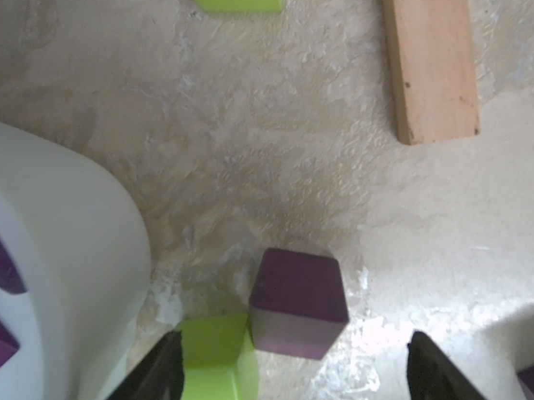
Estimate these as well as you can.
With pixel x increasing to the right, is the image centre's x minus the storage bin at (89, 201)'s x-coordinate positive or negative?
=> Positive
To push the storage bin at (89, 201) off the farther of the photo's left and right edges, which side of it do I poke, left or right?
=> Left
